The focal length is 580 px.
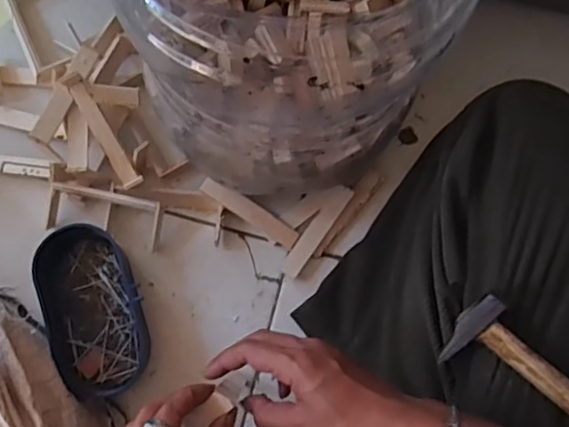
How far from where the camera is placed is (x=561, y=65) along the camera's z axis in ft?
2.07

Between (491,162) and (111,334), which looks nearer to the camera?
(491,162)

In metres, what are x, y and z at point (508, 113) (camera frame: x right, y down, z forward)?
(0.176, -0.080, 0.475)

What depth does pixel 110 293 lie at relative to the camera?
1.814 feet

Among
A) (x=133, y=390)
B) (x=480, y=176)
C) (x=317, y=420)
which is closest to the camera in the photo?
(x=317, y=420)

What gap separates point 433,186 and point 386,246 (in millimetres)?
87

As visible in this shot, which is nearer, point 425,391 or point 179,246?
point 425,391

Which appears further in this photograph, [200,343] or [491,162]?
[200,343]

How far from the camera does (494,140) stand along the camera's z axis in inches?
18.63

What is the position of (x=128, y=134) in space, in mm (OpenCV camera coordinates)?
(-158, -79, 577)

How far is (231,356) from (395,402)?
125 millimetres

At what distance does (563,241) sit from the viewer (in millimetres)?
449

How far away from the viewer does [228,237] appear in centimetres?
57.7

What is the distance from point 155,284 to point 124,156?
0.13 metres

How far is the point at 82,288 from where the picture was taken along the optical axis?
0.56m

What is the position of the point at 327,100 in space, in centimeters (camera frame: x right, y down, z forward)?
(3.3, -9.0, 46.8)

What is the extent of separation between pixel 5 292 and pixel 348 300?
1.096 ft

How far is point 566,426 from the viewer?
1.385 ft

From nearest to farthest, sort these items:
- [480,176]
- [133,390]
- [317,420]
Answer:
[317,420]
[480,176]
[133,390]

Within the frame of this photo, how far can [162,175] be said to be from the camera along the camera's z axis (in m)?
0.57

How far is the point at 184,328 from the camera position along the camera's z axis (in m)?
0.56

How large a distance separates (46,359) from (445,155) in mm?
374

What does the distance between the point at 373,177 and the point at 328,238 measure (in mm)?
77
